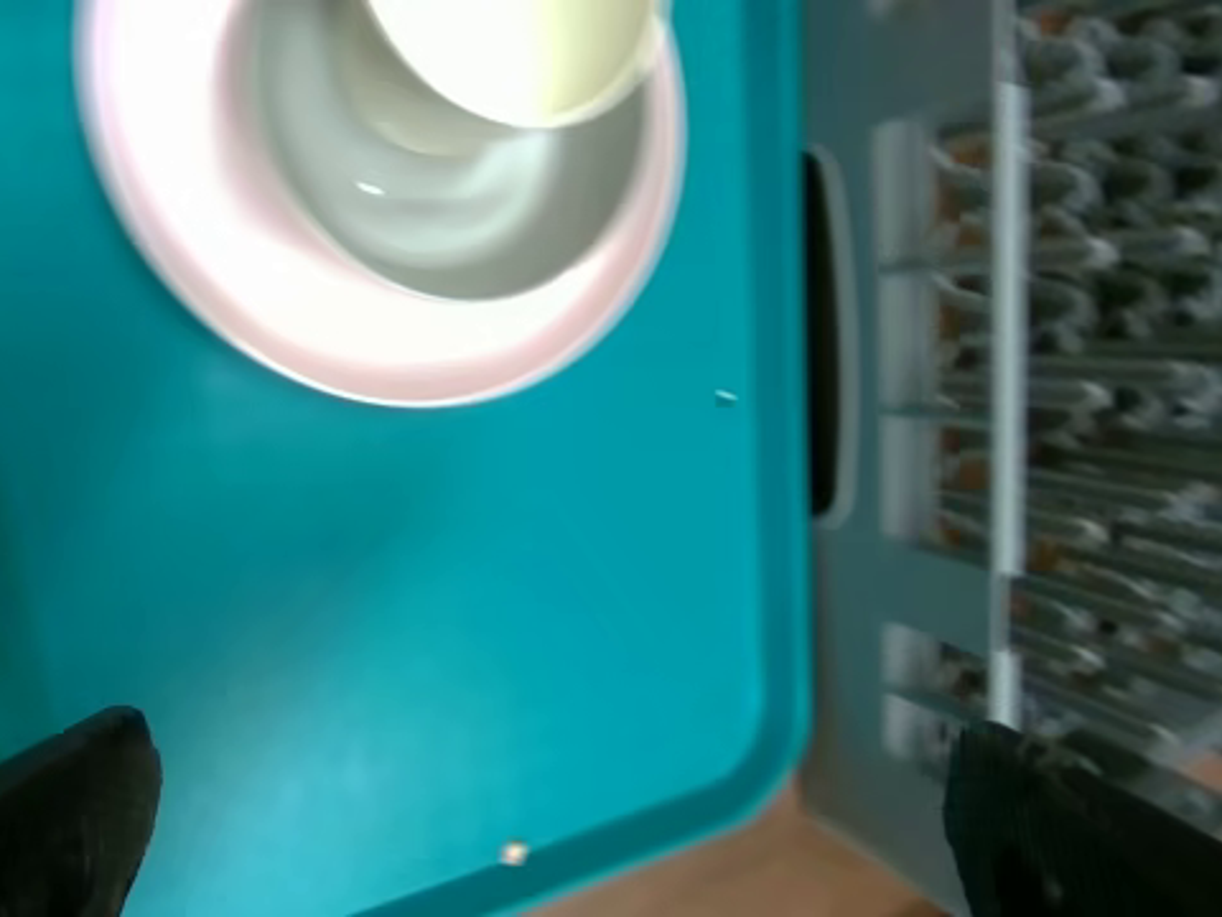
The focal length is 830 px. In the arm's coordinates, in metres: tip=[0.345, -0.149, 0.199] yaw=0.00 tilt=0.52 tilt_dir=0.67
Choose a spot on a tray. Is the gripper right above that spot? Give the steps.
Tray: at (441, 615)
Where the gripper would land: (306, 477)
Gap right in the image ≈ 0.047 m
Gap up in the image ≈ -0.054 m
Image right, in the arm's axes = (cos(yaw), sin(yaw)) = (cos(0.00), sin(0.00)) = (1.000, 0.000)
Image up, in the arm's axes = (-sin(yaw), cos(yaw)) = (0.000, 1.000)
Move = gap right · image right + gap up · image up = 0.047 · (1.000, 0.000) + (-0.054) · (0.000, 1.000) = (0.047, -0.054) m
Target = tip + move = (0.345, -0.149) + (0.047, -0.054) = (0.392, -0.203) m
Length of the move = √(0.047² + (-0.054)²) = 0.072 m
Lined up (within 0.02 m)? 0.072 ≥ 0.02, so no
